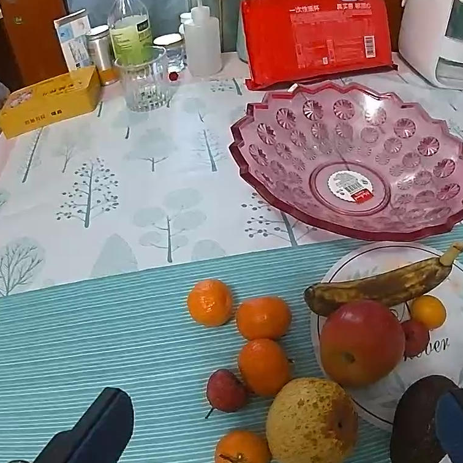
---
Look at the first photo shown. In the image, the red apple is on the right.
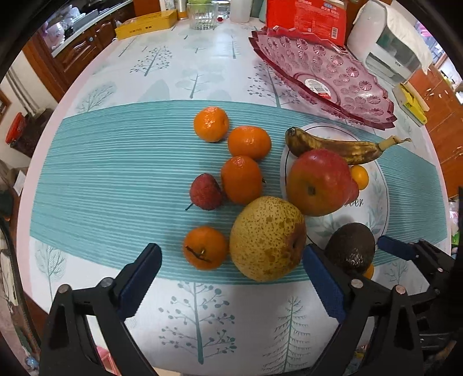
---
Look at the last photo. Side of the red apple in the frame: right.
